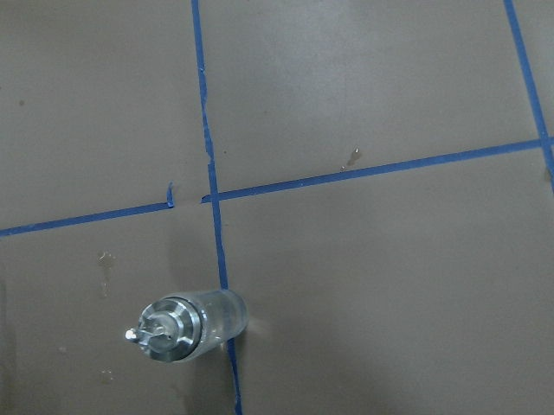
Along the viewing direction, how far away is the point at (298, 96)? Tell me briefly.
Looks like 51.8 centimetres.

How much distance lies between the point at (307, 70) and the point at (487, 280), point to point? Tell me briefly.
Approximately 33.6 centimetres.

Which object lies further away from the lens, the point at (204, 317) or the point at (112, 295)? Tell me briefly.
Probably the point at (112, 295).

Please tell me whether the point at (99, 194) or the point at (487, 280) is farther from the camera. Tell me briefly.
The point at (99, 194), it's more distant.

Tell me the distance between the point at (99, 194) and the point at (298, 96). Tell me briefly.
They're about 29.6 centimetres apart.

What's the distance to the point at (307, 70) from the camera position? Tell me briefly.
About 52.2 centimetres.

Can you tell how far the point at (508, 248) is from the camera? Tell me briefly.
Around 45.4 centimetres.

